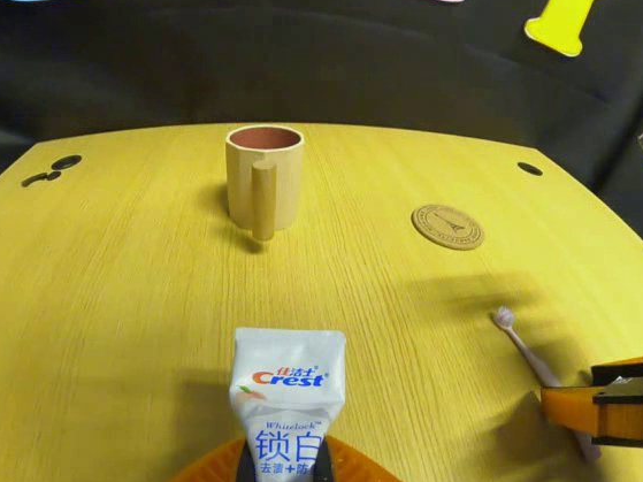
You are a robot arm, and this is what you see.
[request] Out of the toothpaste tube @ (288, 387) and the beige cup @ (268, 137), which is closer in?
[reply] toothpaste tube
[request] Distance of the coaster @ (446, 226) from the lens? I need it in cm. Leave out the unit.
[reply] 40.9
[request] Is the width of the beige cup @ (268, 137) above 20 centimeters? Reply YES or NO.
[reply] NO
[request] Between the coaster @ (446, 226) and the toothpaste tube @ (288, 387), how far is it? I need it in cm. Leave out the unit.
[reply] 35.6
